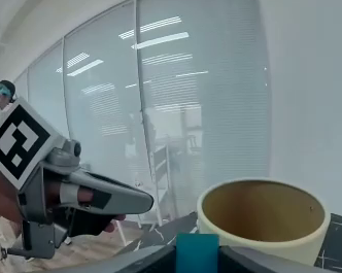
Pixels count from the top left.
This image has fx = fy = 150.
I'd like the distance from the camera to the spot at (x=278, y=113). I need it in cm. around 105.0 cm
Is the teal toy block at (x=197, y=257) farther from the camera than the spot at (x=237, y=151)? no
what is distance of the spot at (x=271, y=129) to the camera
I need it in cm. around 110.8 cm
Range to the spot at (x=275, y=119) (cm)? around 107.0 cm
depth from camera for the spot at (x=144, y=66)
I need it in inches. around 59.0 in
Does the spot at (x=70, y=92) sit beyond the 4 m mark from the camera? no
